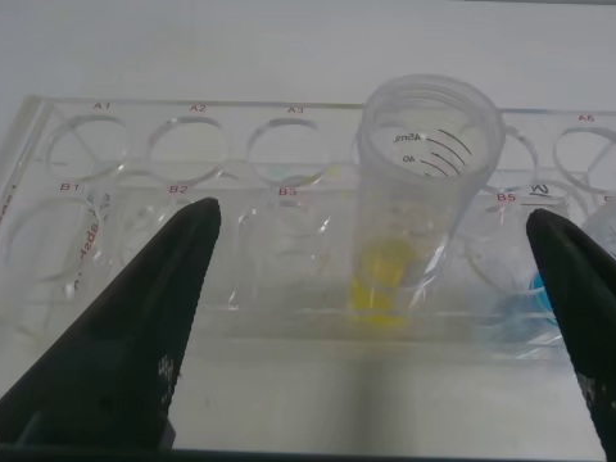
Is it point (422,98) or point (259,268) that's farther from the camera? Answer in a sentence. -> Checking point (422,98) against point (259,268), the farther from the camera turns out to be point (259,268).
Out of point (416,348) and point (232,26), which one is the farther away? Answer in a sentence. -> In terms of distance to the camera, between point (416,348) and point (232,26) the larger belongs to point (232,26).
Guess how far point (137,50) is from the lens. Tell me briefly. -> Point (137,50) is at a depth of 29.5cm.
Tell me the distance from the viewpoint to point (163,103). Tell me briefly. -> The z-distance from the camera to point (163,103) is 26.5cm.
